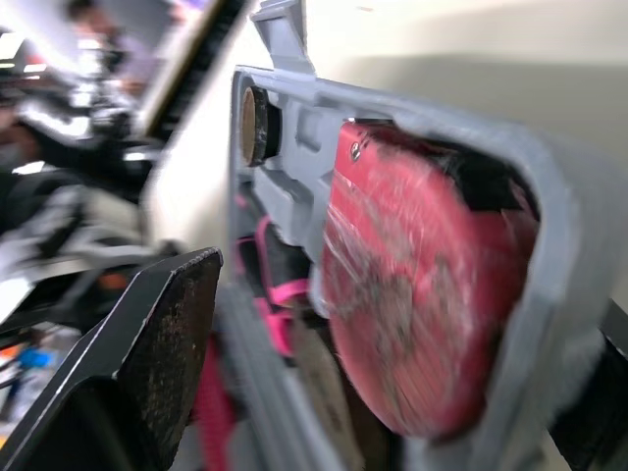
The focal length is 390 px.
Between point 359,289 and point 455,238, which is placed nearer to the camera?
point 455,238

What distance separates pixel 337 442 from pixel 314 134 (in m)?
0.097

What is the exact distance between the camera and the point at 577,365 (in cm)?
6.1

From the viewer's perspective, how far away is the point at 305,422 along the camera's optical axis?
0.126 m

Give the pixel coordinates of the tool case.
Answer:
[574,221]

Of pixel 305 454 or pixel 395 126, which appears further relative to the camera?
pixel 305 454

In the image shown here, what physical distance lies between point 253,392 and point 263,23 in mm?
151

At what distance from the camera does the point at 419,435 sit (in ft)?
0.226

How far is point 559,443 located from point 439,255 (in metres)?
0.040

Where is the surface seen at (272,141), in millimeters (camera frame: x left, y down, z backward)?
(16, -37, -156)

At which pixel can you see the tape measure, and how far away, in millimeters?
(422, 295), 69 millimeters

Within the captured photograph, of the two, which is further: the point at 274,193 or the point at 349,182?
the point at 274,193

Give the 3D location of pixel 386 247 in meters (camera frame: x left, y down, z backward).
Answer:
(-0.015, 0.003, -0.077)

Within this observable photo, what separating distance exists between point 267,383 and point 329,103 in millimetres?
114

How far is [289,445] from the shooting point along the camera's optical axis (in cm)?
13.4

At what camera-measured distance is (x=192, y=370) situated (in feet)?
0.254

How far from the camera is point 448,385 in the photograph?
0.061 metres

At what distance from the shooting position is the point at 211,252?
0.314ft

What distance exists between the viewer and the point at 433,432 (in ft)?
0.216
